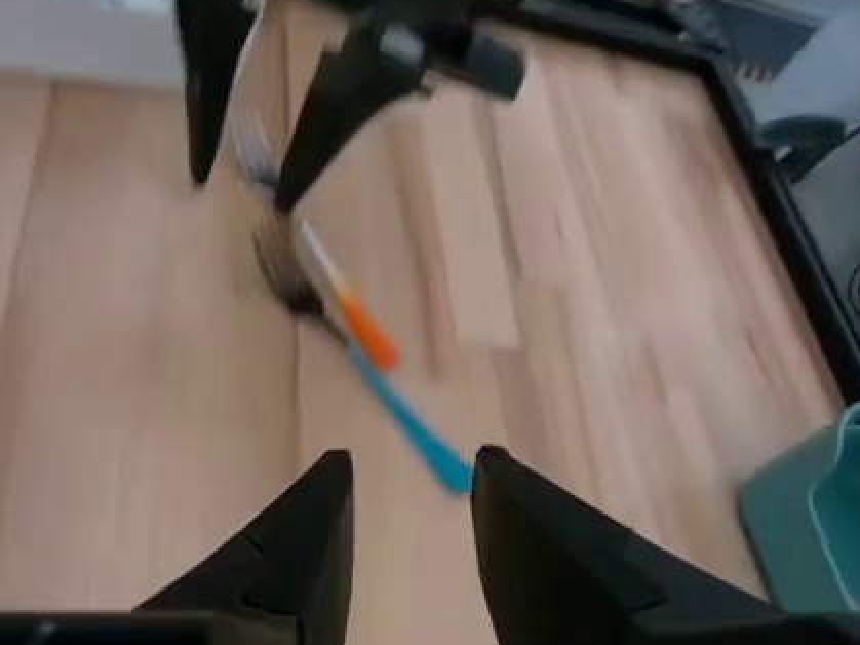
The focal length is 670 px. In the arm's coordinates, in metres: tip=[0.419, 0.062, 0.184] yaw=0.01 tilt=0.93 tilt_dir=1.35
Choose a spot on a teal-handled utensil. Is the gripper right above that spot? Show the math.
Teal-handled utensil: pixel (450, 469)
Where the gripper would land: (241, 643)
Offset right in the image ~ 0.098 m
Offset up in the image ~ 0.087 m
Image right, in the arm's axes = (cos(yaw), sin(yaw)) = (cos(0.01), sin(0.01)) = (1.000, 0.010)
Image up, in the arm's axes = (-sin(yaw), cos(yaw)) = (-0.010, 1.000)
Move = offset right * image right + offset up * image up = 0.098 * (1.000, 0.010) + 0.087 * (-0.010, 1.000) = (0.097, 0.088) m
New position = tip + move = (0.419, 0.062) + (0.097, 0.088) = (0.516, 0.150) m
Distance to move = sqrt(0.097**2 + 0.088**2) = 0.131 m
Lined up (within 0.02 m)? 0.131 >= 0.02, so no
